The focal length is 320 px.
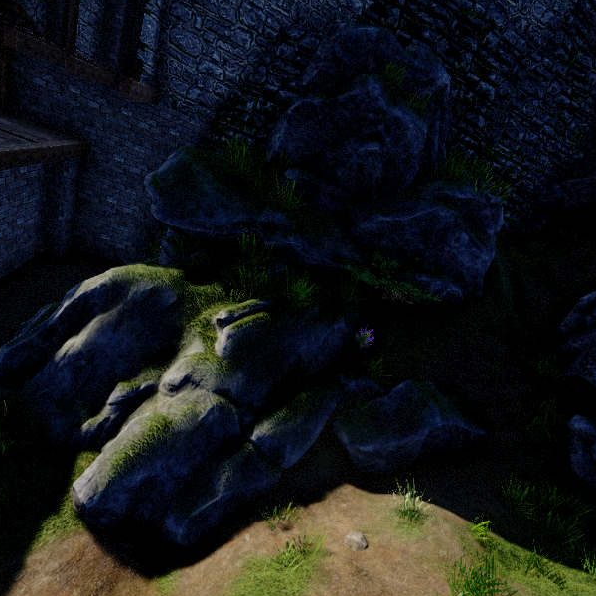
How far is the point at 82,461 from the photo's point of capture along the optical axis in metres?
5.40

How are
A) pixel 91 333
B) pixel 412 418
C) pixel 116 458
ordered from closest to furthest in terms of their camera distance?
pixel 116 458, pixel 91 333, pixel 412 418

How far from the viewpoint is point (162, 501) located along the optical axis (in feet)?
16.8

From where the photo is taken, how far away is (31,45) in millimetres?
7645

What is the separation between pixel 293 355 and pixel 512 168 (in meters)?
12.3

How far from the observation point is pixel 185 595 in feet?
14.6

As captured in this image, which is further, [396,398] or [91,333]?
[396,398]

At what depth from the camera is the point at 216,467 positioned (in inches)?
213

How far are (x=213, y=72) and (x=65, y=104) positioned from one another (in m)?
4.78

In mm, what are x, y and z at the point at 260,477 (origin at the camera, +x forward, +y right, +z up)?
(5735, -662, -3219)

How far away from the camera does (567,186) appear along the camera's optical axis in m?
12.7

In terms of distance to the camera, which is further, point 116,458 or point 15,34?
point 15,34

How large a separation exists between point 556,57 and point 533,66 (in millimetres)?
1028

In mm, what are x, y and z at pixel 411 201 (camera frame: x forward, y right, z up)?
(8533, 3085, 2622)

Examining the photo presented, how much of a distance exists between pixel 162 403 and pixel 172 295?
80.3 inches

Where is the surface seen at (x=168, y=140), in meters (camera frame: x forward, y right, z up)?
(11.06, -4.47, 5.45)

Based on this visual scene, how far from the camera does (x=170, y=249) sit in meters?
7.95

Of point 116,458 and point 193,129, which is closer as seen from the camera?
point 116,458

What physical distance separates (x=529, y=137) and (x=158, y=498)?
54.2 feet

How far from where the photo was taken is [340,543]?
498cm

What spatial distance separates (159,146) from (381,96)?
7.56 meters

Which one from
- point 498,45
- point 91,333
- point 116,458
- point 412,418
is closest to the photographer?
point 116,458

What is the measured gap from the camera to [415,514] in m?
5.40
